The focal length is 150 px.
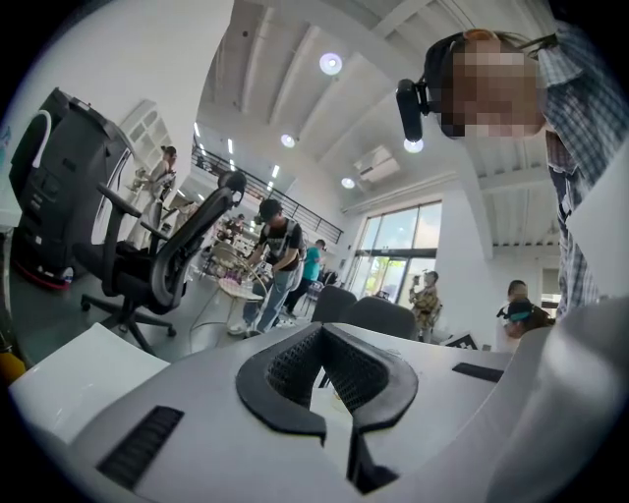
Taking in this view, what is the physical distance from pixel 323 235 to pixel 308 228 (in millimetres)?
773

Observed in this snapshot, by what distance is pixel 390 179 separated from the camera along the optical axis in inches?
198.41

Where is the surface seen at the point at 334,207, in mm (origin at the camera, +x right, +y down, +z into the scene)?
(693, -1941, 6662)

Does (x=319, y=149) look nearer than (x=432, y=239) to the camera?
No

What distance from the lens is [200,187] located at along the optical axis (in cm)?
472.6

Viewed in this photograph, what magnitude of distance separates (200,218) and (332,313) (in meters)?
1.091

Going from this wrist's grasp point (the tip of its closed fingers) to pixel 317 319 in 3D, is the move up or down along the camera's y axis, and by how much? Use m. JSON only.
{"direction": "down", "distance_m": 0.553}

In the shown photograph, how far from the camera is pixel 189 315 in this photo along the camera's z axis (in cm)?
106.0

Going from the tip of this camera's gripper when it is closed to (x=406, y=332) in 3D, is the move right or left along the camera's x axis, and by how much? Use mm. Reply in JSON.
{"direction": "right", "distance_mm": 426}

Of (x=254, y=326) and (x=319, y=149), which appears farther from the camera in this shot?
(x=319, y=149)

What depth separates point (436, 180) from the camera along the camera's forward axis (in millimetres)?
3459

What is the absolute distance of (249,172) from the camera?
215.56 inches

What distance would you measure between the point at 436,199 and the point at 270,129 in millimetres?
6742

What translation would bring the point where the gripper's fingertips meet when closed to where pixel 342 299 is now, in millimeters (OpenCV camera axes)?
(172, 333, 1021)

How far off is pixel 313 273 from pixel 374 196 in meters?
4.441

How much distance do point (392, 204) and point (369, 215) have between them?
4.007 feet

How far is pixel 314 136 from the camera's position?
496.7 cm

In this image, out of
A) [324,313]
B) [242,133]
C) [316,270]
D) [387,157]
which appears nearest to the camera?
[324,313]

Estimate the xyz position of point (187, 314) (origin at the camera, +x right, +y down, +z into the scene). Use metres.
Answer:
(-1.229, 0.604, 1.054)

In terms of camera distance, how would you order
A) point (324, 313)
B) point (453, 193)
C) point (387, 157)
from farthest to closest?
point (387, 157) > point (453, 193) > point (324, 313)

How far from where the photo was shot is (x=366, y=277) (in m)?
5.040

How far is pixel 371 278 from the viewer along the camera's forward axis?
193.35 inches

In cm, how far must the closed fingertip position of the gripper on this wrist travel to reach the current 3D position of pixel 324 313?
119.0

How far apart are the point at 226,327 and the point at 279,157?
6.385m

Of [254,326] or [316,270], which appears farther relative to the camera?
[316,270]

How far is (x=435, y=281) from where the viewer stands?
195.0cm

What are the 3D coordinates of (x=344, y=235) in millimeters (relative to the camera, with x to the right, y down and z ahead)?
(1144, -679, 6748)
